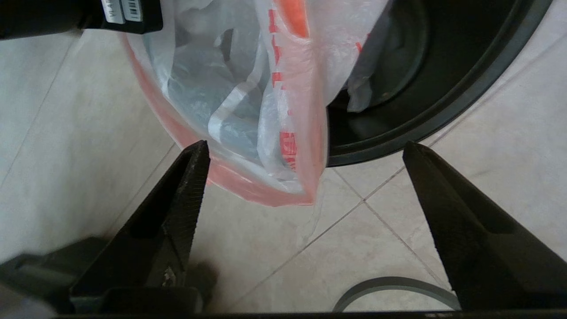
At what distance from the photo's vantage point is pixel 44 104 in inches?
25.76

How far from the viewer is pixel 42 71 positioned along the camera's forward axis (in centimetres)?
64.3

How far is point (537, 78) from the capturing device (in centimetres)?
35.2

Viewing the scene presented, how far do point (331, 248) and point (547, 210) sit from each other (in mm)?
302

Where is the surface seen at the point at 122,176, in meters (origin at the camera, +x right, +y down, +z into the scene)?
(-0.345, 0.036, 0.613)

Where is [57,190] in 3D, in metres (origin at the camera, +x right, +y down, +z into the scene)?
(-0.547, 0.075, 0.690)

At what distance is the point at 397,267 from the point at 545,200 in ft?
0.712

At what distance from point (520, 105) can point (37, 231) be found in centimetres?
104.2

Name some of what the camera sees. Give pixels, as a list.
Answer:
- bin [442, 66]

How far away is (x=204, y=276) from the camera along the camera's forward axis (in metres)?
0.588

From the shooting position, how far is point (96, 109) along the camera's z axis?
1.989 ft

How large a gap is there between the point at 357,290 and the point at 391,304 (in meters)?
0.059

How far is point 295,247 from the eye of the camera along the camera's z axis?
0.507 m

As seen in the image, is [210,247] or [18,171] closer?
[210,247]

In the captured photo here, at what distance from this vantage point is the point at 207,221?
0.562 meters

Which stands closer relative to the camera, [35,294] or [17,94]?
[35,294]

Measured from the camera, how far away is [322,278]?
501 mm
